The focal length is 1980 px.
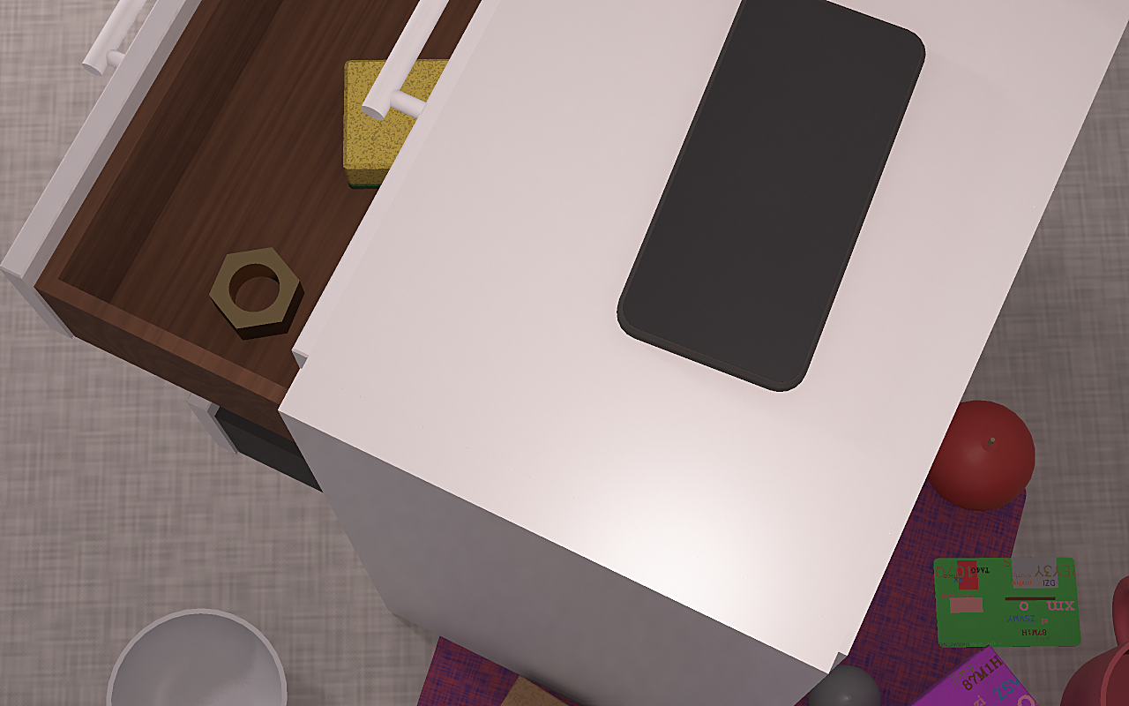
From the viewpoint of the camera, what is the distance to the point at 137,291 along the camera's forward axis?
981 millimetres

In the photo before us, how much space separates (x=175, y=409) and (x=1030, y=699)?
0.54 metres

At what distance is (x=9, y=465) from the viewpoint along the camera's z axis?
1220 mm

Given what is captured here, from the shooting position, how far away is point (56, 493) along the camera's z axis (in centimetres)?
121.5

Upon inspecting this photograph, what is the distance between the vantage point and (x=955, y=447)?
1.17 m

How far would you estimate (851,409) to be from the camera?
72.6cm

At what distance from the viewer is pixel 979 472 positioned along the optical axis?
45.66 inches

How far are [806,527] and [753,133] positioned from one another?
150mm

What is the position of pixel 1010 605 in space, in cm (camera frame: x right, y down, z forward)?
(27.0, 15.3, 119.5)

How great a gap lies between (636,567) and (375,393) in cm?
11.5

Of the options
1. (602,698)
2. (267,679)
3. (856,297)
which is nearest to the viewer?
(856,297)

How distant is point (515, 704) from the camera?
3.722ft

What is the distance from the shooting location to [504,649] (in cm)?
109.5

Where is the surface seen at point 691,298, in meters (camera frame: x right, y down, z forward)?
(0.047, -0.020, 0.729)

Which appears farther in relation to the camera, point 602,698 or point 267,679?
point 267,679

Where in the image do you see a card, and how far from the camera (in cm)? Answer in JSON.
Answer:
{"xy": [1006, 602], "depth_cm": 119.6}

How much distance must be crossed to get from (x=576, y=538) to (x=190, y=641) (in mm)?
530

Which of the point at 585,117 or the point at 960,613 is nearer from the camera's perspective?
the point at 585,117
